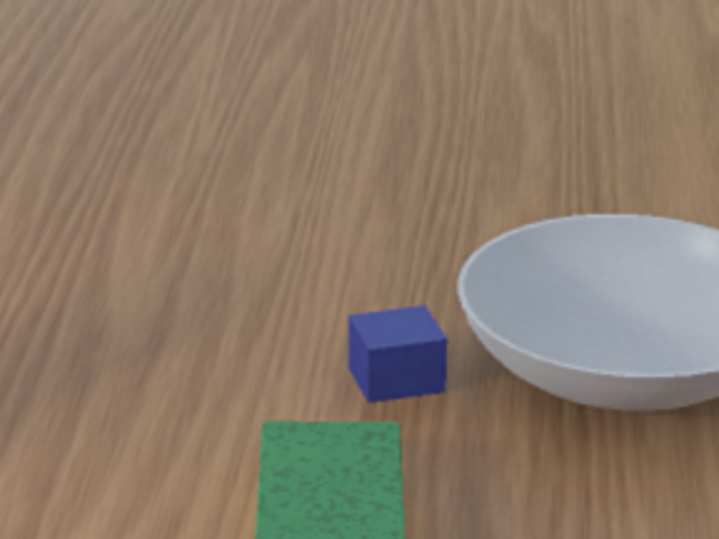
### depth of the block @ (398, 353)
[1] 2.57 m
[2] 3.76 m
[3] 1.76 m
[4] 1.20 m
[4] 1.20 m

### Depth estimate for the point at (587, 148), please.
[1] 0.78 m
[2] 1.50 m
[3] 2.87 m
[4] 0.41 m
[2] 1.50 m

### Checking: how far is the bowl @ (630, 308) from the block @ (398, 353)?
[1] 0.05 m
[2] 0.09 m
[3] 0.16 m
[3] 0.16 m

### In this picture, how far from the camera is the bowl @ (630, 308)?
[1] 1.94 m
[2] 1.29 m
[2] 1.29 m

### does the point at (635, 333) sit further than 2.7 m away from the lens
[1] Yes
[2] No
[2] No

### As seen in the photo, which lies farther from the camera: the point at (168, 265) or the point at (303, 440)?
[1] the point at (168, 265)
[2] the point at (303, 440)
[1] the point at (168, 265)

### The point at (652, 365) is how far from the camera?
[1] 0.59 m
[2] 1.24 m
[2] 1.24 m

### What distance is the point at (375, 348) from the camera at?
[1] 4.17 m
[2] 2.23 m
[3] 1.19 m
[3] 1.19 m

